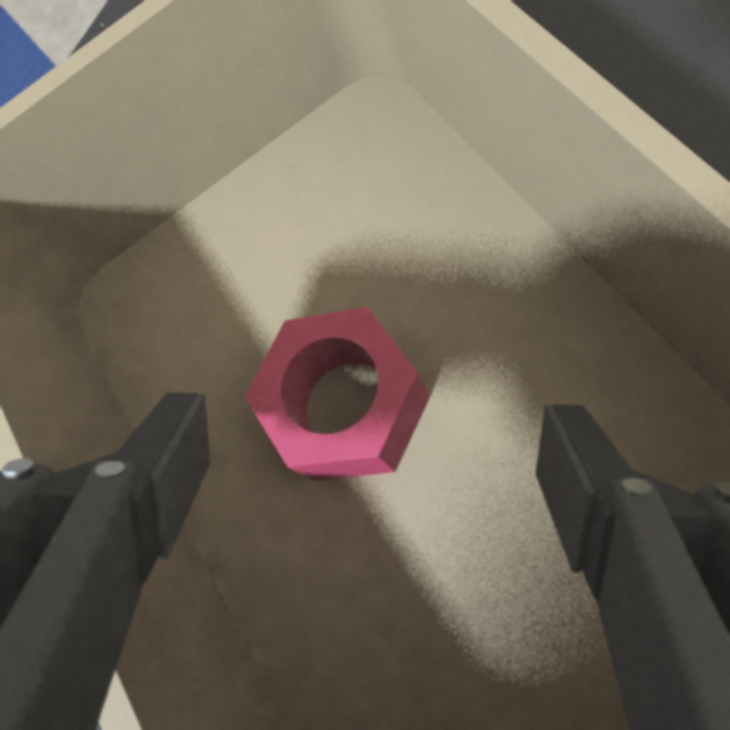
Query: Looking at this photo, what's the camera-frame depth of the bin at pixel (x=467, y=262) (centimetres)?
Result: About 19.4 cm from the camera.
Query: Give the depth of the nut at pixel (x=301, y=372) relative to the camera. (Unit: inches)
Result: Depth: 7.2 in.
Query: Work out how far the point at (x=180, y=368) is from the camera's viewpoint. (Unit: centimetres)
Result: About 20.6 cm from the camera.
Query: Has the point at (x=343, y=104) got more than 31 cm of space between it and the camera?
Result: No.
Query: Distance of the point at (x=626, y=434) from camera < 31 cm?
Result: Yes.
